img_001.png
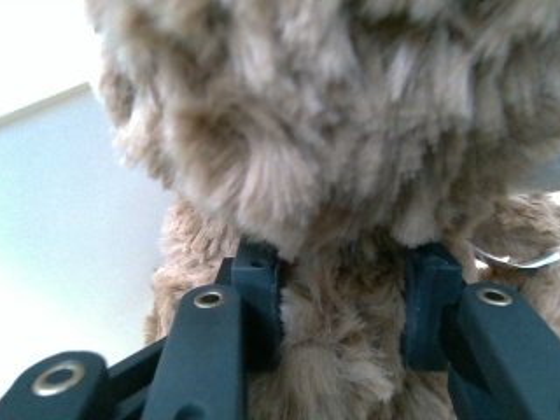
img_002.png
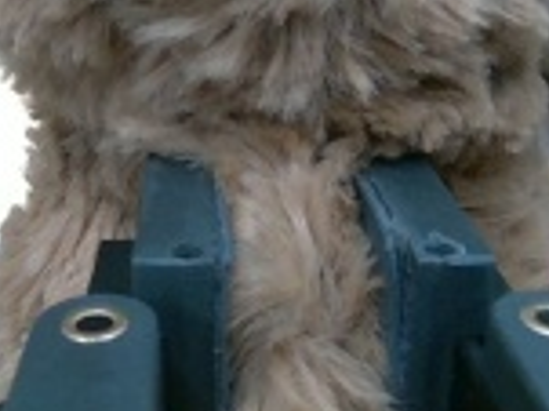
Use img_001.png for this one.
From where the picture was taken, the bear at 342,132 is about 6.2cm away.
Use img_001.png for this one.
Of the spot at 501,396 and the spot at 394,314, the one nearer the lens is the spot at 501,396.
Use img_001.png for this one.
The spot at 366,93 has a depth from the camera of 5.8cm.
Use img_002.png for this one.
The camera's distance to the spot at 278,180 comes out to 8.6cm.
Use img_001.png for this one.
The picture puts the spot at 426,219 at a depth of 7.0cm.
